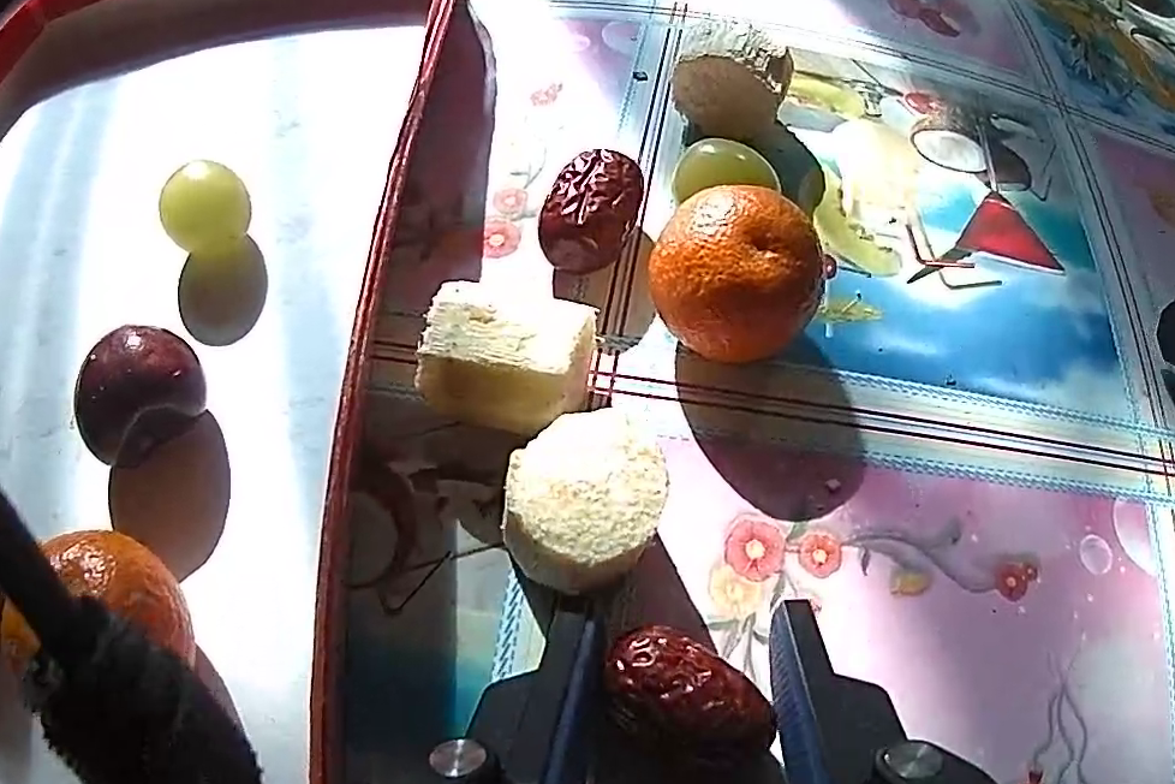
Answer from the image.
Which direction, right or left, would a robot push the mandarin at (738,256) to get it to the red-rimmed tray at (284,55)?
left
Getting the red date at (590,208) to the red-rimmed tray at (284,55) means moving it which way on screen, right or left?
left
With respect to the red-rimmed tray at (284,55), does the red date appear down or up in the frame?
down
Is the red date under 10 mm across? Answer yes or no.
No.
